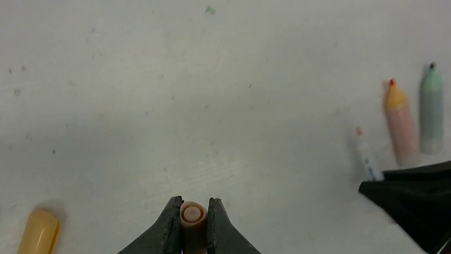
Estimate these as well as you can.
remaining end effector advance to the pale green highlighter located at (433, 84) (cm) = 19
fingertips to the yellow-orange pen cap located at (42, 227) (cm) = 12
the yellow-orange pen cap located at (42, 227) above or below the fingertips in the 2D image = below
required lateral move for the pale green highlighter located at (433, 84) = right
